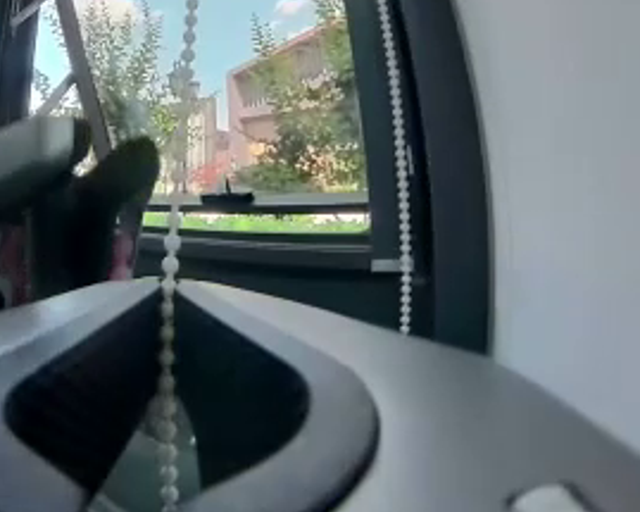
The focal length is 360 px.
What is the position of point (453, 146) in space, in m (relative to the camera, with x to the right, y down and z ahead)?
(0.092, -0.067, 0.245)

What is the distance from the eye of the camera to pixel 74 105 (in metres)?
0.63

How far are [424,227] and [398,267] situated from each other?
0.118ft

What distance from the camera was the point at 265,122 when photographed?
0.61 metres

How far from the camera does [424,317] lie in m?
0.32

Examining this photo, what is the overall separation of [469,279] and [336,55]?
43.8 centimetres

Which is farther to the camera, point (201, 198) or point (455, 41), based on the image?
point (201, 198)

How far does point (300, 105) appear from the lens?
1.936ft

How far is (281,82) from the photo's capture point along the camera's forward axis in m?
0.57

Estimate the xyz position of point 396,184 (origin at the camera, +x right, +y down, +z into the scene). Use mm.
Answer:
(59, -52, 290)

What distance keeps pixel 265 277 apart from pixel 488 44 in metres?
0.25

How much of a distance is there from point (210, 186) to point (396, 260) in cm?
48.7

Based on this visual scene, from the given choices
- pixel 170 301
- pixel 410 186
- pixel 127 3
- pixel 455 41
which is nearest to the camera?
pixel 170 301

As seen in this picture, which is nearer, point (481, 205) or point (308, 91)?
point (481, 205)

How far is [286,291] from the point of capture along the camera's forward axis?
0.34m

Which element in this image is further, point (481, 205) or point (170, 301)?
point (481, 205)

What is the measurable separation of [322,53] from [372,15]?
309 mm

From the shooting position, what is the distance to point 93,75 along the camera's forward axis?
60.7 cm

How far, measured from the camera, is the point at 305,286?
33.2 cm

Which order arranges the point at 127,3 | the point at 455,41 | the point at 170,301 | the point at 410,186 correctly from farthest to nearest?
the point at 127,3
the point at 410,186
the point at 455,41
the point at 170,301

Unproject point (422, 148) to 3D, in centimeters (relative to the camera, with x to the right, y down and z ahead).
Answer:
(8.1, -7.6, 28.1)

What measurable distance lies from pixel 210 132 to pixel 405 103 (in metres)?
0.46

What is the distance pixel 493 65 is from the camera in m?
0.23
